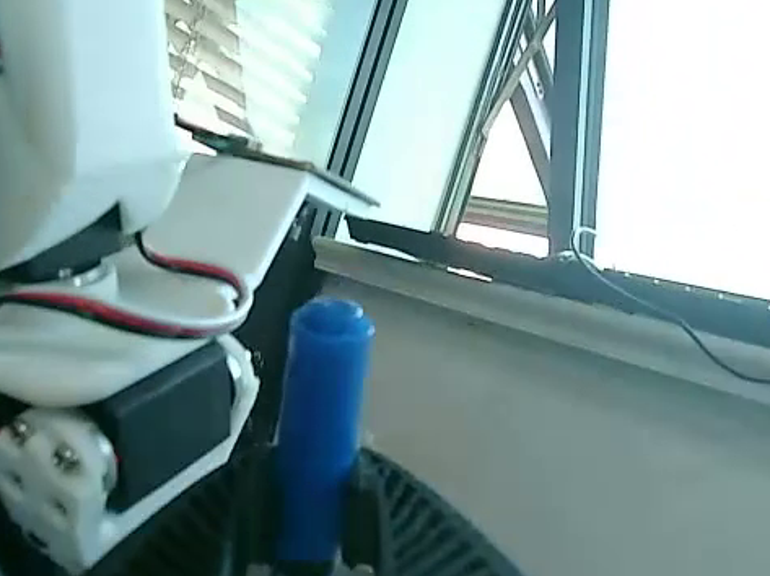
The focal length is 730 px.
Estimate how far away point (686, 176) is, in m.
0.841
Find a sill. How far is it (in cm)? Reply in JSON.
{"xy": [647, 342], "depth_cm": 45.3}
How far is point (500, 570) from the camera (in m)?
0.096
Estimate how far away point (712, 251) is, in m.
0.817
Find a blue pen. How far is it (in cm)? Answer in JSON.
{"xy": [316, 375], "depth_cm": 11.5}
